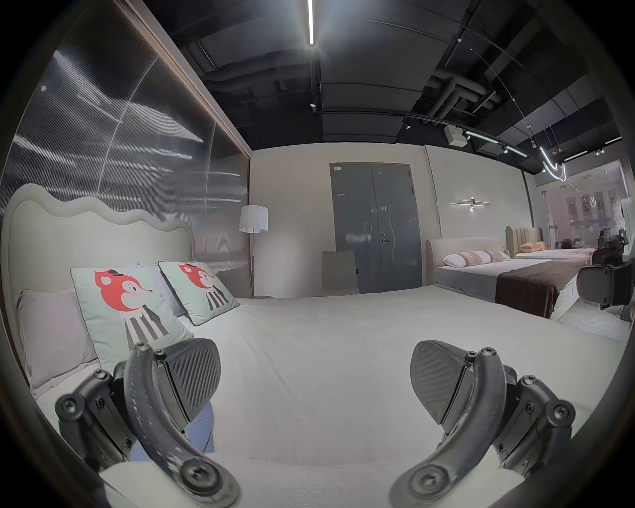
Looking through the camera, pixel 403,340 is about 0.54 meters away.
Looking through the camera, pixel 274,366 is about 0.45 meters away.
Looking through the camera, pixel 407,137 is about 2.90 meters away.
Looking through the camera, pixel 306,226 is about 2.89 meters away.
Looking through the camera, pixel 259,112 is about 2.97 meters away.
